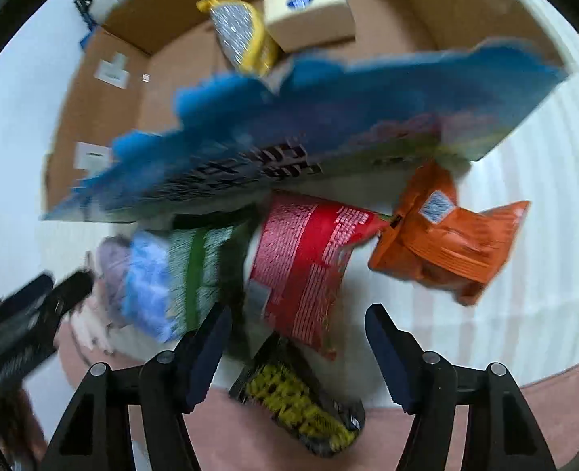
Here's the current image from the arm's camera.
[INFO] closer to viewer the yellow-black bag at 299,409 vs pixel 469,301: pixel 469,301
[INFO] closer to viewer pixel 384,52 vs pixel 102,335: pixel 384,52
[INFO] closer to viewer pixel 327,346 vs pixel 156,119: pixel 327,346
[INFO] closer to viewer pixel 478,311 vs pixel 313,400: pixel 478,311
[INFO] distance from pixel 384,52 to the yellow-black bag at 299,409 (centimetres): 26.8
